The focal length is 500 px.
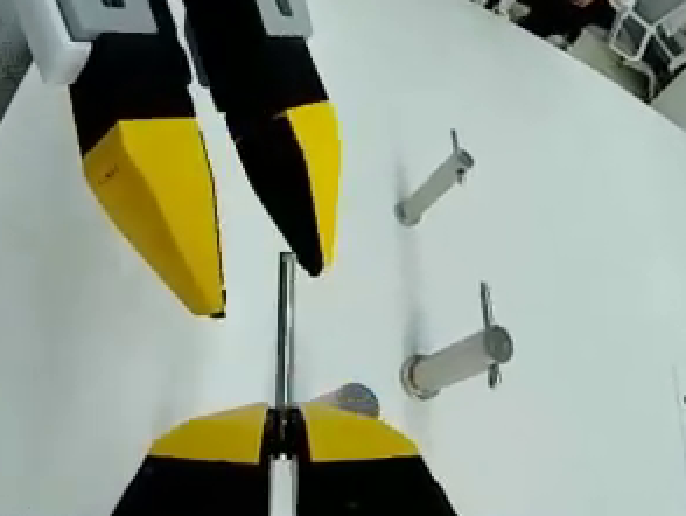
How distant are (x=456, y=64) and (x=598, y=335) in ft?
0.902

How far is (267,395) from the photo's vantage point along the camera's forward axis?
224 millimetres

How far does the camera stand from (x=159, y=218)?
0.324ft

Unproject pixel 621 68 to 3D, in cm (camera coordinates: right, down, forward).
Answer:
(210.9, -126.4, 302.5)

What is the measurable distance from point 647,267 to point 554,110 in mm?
196

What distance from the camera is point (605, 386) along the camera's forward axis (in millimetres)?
338

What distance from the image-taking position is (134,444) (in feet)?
0.612

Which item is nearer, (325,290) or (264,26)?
(264,26)

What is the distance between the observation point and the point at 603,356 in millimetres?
351

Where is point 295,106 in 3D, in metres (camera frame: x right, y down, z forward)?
(-0.013, -0.041, 0.130)

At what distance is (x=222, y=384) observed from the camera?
217mm

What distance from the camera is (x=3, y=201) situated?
7.82 inches

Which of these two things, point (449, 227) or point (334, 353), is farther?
point (449, 227)

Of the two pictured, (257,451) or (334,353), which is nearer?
(257,451)

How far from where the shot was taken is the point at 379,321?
0.271 meters

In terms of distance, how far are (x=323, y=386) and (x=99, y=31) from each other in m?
0.192

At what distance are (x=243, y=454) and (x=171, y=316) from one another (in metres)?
0.143

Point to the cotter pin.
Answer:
[285, 314]
